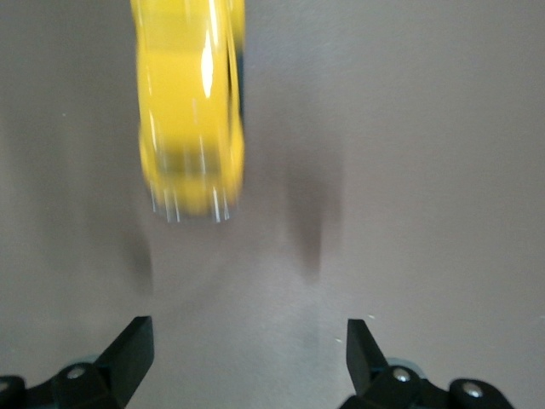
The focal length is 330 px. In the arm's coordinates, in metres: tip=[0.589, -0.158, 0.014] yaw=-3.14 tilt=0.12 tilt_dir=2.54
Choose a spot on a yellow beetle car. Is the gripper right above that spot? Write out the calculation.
Yellow beetle car: at (190, 40)
Spot straight below the gripper: (251, 307)
Gap right in the image ≈ -0.021 m
Gap up in the image ≈ 0.126 m
Image right, in the arm's axes = (cos(yaw), sin(yaw)) = (cos(-3.14), sin(-3.14)) = (-1.000, -0.002)
Image up, in the arm's axes = (-sin(yaw), cos(yaw)) = (0.002, -1.000)
Move = gap right × image right + gap up × image up = -0.021 × (-1.000, -0.002) + 0.126 × (0.002, -1.000) = (0.021, -0.126) m
Target = tip + move = (0.589, -0.158) + (0.021, -0.126) = (0.610, -0.284) m
Distance to move = √(0.021² + (-0.126)²) = 0.128 m
Lined up (within 0.02 m)? 0.128 ≥ 0.02, so no
